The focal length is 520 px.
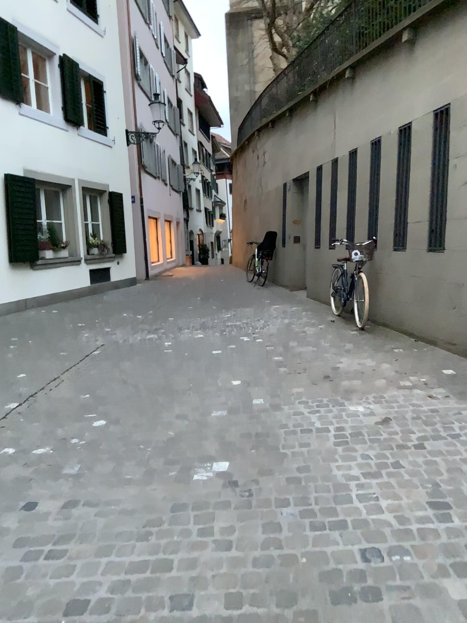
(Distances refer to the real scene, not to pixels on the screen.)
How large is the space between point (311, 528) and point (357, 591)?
0.40m

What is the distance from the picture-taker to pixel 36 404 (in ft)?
13.6

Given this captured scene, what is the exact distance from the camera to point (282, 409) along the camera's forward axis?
3703 mm

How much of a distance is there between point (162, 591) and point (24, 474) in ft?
4.50

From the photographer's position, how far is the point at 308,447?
3.02 metres

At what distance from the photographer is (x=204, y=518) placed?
2350 mm

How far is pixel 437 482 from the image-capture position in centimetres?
251

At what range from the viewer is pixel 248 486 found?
2.61 m

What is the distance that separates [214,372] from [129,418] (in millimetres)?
1210

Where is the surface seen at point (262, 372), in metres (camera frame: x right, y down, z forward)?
(0.27, 0.61, 4.64)

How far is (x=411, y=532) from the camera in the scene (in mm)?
2129

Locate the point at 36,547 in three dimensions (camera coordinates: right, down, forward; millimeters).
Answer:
(-838, 1038, 2211)

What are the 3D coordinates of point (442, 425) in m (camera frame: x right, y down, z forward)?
(1.28, 0.74, 3.16)

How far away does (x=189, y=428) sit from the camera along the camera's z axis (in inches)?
136

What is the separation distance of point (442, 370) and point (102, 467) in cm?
279

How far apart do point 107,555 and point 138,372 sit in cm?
284

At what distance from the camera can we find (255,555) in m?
2.06
